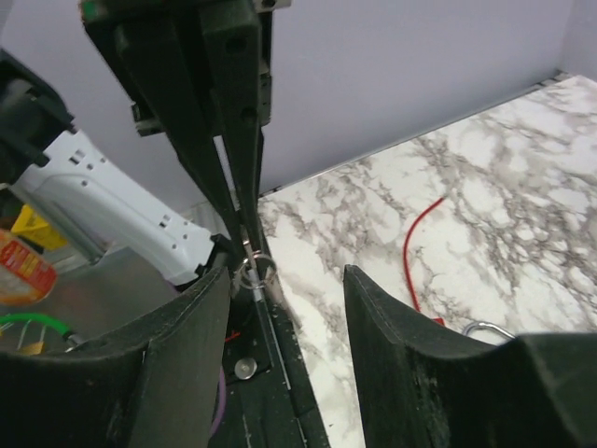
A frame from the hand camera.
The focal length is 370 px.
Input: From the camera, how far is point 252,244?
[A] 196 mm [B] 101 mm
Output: A
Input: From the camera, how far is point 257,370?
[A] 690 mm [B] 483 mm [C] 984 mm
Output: B
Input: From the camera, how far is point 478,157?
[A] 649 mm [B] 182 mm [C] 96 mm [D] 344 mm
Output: A
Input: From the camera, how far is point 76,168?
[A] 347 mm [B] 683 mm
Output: A
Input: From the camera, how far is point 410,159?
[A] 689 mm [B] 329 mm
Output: A
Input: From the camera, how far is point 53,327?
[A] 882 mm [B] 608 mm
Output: B
